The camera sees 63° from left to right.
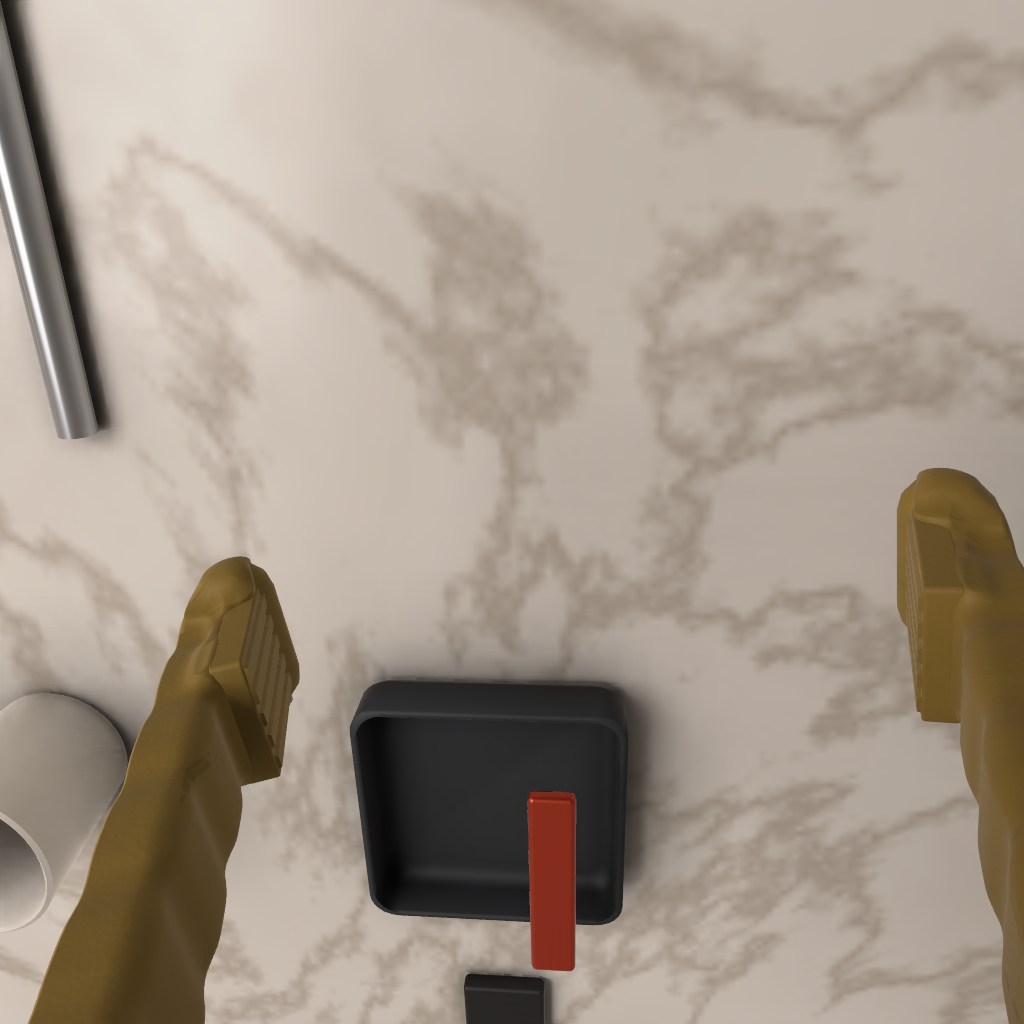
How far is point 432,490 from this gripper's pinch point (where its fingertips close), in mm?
108

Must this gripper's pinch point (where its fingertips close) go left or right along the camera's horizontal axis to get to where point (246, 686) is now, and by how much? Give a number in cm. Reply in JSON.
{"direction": "left", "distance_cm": 5.9}

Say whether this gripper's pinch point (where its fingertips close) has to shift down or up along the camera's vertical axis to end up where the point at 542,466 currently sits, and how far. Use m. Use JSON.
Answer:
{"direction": "up", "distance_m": 0.029}

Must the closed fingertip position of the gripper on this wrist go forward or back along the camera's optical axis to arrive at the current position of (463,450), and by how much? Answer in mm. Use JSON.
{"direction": "forward", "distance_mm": 92}

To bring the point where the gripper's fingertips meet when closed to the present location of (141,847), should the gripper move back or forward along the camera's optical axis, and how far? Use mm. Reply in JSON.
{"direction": "back", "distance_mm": 69}

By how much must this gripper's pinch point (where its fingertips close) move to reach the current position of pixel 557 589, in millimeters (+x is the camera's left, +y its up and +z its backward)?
(-2, -11, -108)

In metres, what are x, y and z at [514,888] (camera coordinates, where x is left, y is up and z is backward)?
(-0.001, -0.147, -0.328)

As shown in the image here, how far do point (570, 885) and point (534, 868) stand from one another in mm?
13

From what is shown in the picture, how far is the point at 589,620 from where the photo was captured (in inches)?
11.33

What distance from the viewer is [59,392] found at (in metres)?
0.26

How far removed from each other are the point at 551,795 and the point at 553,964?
0.07 metres

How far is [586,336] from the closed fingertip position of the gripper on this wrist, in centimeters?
10.0

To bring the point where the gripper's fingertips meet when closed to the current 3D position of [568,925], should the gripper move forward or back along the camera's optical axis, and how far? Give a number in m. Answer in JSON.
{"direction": "forward", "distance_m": 0.101}

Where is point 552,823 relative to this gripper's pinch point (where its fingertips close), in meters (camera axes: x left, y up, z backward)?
(0.001, -0.082, -0.084)

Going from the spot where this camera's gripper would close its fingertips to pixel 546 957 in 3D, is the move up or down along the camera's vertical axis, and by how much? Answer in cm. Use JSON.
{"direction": "down", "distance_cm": 13.5}

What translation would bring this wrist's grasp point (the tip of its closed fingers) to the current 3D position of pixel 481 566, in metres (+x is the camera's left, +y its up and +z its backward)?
(0.024, -0.004, -0.107)

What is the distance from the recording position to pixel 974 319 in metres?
0.24

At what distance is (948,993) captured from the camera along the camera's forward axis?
34.2 cm

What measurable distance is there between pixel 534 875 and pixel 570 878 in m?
0.01

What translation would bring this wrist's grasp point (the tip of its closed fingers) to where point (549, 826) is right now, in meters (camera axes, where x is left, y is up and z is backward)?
(0.002, -0.083, -0.085)
